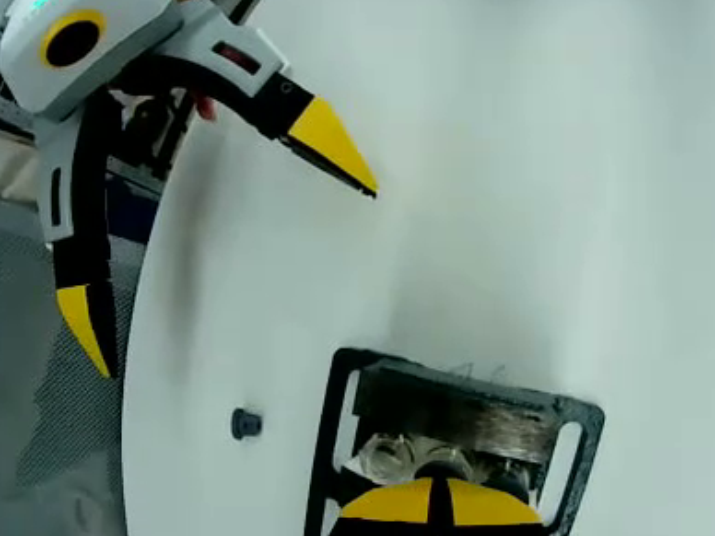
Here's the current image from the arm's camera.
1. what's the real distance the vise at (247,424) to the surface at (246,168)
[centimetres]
16.2
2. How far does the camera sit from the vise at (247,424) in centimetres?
20.6
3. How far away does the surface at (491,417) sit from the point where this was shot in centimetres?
12.9
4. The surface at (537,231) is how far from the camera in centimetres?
17.6
